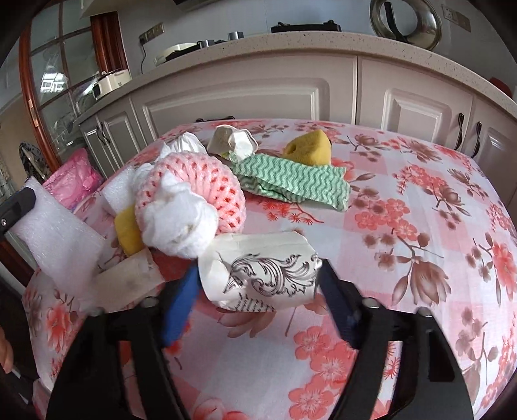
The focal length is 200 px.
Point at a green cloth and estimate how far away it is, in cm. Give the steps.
Location: (284, 180)
Endpoints: (287, 202), (293, 161)
Size in pixels = sqrt((293 - 287)^2 + (202 - 161)^2) = 41 px
Physical size: about 4.1 cm
Depth = focal length * physical size / size in pixels = 200 * 4.1 / 41 = 20.0 cm
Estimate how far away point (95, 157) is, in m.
0.963
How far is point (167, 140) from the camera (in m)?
0.427
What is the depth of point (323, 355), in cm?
10.1
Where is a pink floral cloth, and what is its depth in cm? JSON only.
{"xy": [426, 232], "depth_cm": 15.1}
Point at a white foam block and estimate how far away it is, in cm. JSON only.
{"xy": [117, 193], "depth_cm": 19.4}
